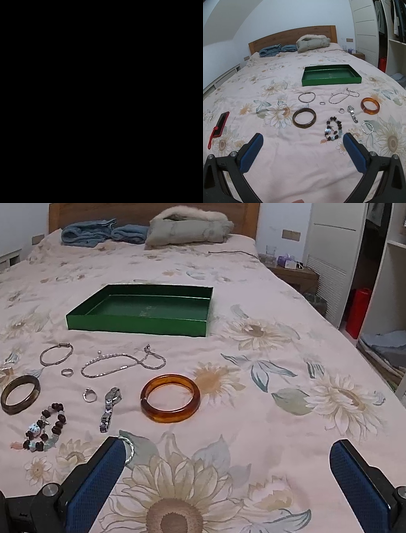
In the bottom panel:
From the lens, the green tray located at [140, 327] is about 43.8 centimetres away.
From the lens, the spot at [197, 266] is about 98.1 centimetres away.
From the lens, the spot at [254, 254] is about 135.4 centimetres away.
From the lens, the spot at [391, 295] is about 108.5 centimetres away.
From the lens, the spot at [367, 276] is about 122.4 centimetres away.
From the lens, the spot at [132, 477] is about 21.3 centimetres away.
